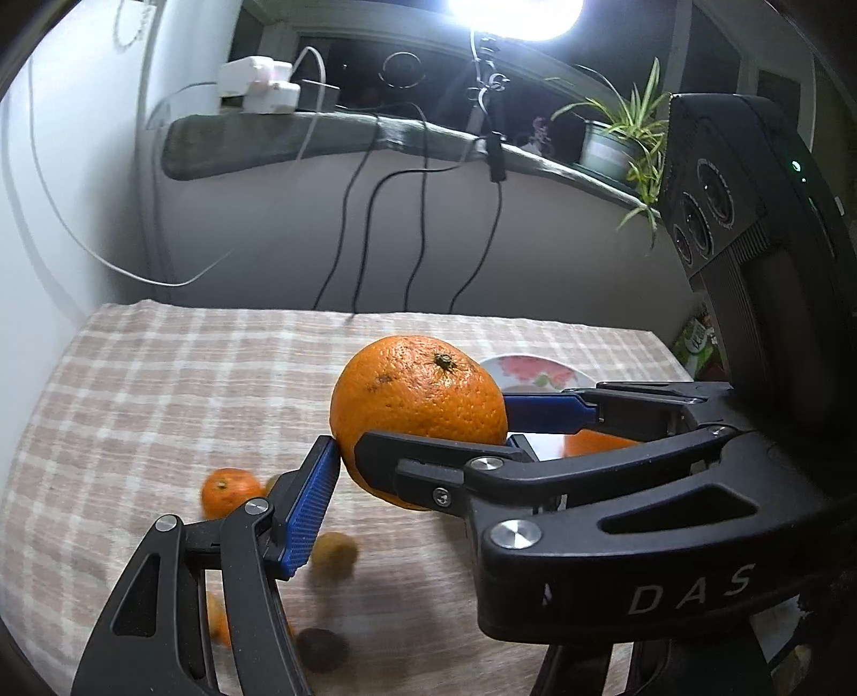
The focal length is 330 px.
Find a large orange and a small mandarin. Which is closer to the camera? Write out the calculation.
Large orange: at (418, 396), depth ≈ 10.4 cm
Small mandarin: at (231, 493), depth ≈ 14.0 cm
Depths: 10.4 < 14.0
Answer: large orange
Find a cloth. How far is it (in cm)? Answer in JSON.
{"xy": [161, 407], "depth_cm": 19.1}
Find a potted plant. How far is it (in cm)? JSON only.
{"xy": [622, 140], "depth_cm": 40.8}
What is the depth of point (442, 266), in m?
0.471
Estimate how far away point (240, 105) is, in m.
0.281
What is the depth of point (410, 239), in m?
0.433
